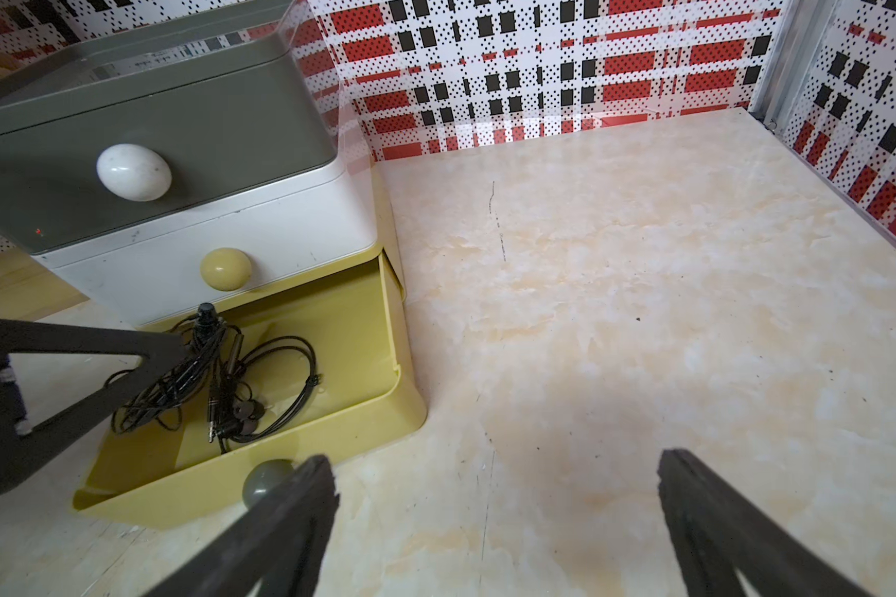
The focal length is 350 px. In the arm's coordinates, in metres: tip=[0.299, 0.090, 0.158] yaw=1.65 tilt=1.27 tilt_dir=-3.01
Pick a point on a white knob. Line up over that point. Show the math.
White knob: at (133, 171)
Spot straight below the gripper: (537, 578)
Error right in the picture: about -0.193 m
Error up in the picture: about 0.138 m
Picture right, in the arm's axes = (cos(yaw), sin(yaw)) = (cos(1.65), sin(1.65)) = (-0.079, 0.997)
Picture up, in the arm's axes = (-sin(yaw), cos(yaw)) = (-0.997, -0.079)
Move = error right * picture right + error up * picture up = -0.193 * (-0.079, 0.997) + 0.138 * (-0.997, -0.079) = (-0.122, -0.203) m
New position = tip + move = (0.299, 0.090) + (-0.122, -0.203) = (0.177, -0.113) m
Distance to move = sqrt((-0.122)^2 + (-0.203)^2) = 0.237 m
Lined up already (within 0.02 m)? 0.237 >= 0.02, so no
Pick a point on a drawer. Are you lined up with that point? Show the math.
Drawer: at (304, 229)
Spot straight below the gripper: (537, 578)
Error right in the picture: about -0.151 m
Error up in the picture: about 0.176 m
Picture right, in the arm's axes = (cos(yaw), sin(yaw)) = (cos(1.65), sin(1.65)) = (-0.079, 0.997)
Picture up, in the arm's axes = (-sin(yaw), cos(yaw)) = (-0.997, -0.079)
Move = error right * picture right + error up * picture up = -0.151 * (-0.079, 0.997) + 0.176 * (-0.997, -0.079) = (-0.164, -0.164) m
New position = tip + move = (0.299, 0.090) + (-0.164, -0.164) = (0.135, -0.074) m
Distance to move = sqrt((-0.164)^2 + (-0.164)^2) = 0.232 m
Lined up (within 0.02 m)? 0.232 >= 0.02, so no
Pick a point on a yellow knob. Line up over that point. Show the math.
Yellow knob: at (225, 265)
Spot straight below the gripper: (537, 578)
Error right in the picture: about -0.194 m
Error up in the picture: about 0.144 m
Picture right, in the arm's axes = (cos(yaw), sin(yaw)) = (cos(1.65), sin(1.65)) = (-0.079, 0.997)
Picture up, in the arm's axes = (-sin(yaw), cos(yaw)) = (-0.997, -0.079)
Move = error right * picture right + error up * picture up = -0.194 * (-0.079, 0.997) + 0.144 * (-0.997, -0.079) = (-0.128, -0.205) m
New position = tip + move = (0.299, 0.090) + (-0.128, -0.205) = (0.171, -0.115) m
Distance to move = sqrt((-0.128)^2 + (-0.205)^2) = 0.242 m
Lined up already (within 0.02 m)? 0.242 >= 0.02, so no
